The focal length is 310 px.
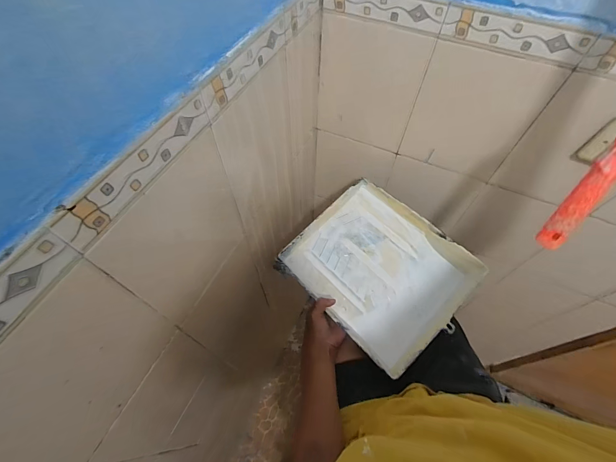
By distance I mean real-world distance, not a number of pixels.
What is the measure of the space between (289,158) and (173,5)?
0.384 m

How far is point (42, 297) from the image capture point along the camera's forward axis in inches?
10.02

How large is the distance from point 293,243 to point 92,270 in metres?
0.435

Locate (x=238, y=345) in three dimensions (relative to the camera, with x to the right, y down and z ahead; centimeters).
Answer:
(-19.3, 32.1, 85.9)

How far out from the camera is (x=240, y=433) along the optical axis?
4.072 feet

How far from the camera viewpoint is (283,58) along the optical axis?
18.67 inches

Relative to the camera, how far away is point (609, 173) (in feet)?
1.131

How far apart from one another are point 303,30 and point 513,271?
0.806m

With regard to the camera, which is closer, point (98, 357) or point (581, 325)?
point (98, 357)

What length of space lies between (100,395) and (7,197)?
27.6 centimetres

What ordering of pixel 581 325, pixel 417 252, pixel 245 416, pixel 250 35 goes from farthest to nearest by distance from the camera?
pixel 245 416 → pixel 581 325 → pixel 417 252 → pixel 250 35

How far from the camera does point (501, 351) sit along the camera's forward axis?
97.7cm

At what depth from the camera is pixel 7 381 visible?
25.0 cm

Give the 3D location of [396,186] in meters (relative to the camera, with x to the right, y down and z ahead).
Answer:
(0.222, -0.111, 0.770)

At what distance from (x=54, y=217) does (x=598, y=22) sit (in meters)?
0.650

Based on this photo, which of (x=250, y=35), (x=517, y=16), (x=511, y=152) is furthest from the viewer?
(x=511, y=152)

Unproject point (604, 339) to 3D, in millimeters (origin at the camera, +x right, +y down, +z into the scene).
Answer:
(838, 306, 870)

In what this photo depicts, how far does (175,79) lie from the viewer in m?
0.308

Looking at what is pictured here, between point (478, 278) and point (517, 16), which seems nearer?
point (517, 16)

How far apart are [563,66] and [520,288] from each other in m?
0.633

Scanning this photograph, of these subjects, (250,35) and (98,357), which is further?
(250,35)

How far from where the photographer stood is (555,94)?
47.9cm

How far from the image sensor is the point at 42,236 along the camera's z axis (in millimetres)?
232
